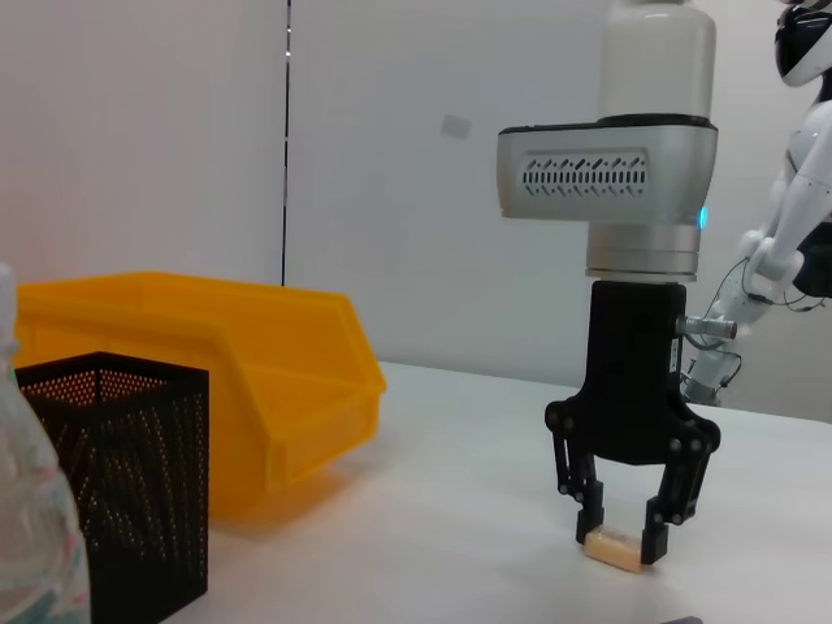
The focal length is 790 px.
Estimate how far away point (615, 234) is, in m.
0.381
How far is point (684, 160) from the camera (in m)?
0.341
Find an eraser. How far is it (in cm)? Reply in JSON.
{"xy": [612, 550], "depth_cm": 43.0}
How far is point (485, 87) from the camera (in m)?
0.815
